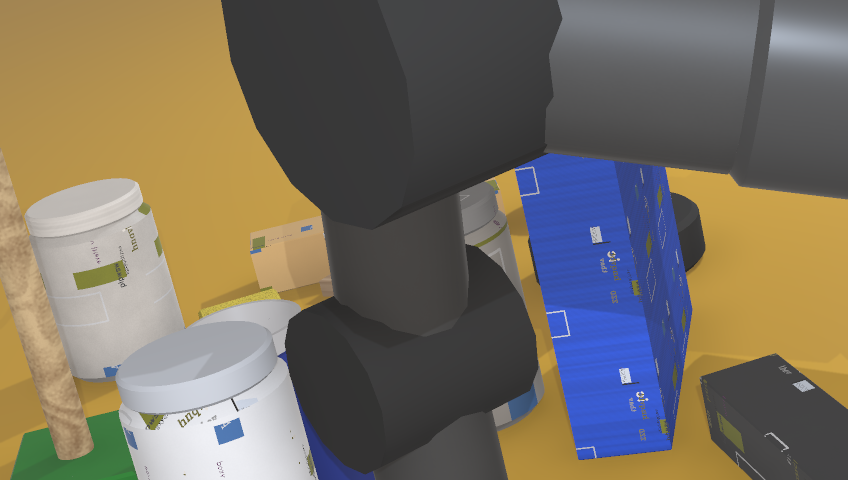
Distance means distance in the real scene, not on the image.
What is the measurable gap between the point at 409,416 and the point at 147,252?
0.50m

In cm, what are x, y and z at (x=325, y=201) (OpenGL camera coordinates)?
(-2.4, 0.9, -43.3)

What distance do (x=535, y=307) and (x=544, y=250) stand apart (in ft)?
0.90

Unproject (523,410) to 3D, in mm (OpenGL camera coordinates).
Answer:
(57, -98, -1027)

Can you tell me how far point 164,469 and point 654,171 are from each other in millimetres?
365

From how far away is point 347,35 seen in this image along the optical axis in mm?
396

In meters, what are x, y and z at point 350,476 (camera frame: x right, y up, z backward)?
(-0.039, -0.124, -0.935)

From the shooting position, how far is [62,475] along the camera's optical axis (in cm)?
107.3

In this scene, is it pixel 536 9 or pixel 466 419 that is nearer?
pixel 536 9

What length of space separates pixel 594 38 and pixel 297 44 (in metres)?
0.07

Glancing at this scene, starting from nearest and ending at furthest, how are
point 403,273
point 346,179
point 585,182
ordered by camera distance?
point 346,179
point 403,273
point 585,182

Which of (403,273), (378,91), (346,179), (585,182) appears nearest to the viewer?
(378,91)

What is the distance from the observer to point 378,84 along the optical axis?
0.39 metres

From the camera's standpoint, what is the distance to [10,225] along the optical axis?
3.437 feet

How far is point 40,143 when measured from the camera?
2.04m

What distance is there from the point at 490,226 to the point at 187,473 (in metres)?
0.25

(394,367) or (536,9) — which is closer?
(536,9)

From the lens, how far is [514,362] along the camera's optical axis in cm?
80.8

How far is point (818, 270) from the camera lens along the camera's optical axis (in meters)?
1.15

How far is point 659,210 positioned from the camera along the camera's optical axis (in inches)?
41.23

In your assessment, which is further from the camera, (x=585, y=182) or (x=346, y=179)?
(x=585, y=182)

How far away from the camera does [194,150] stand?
1837 millimetres

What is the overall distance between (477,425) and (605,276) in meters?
0.15
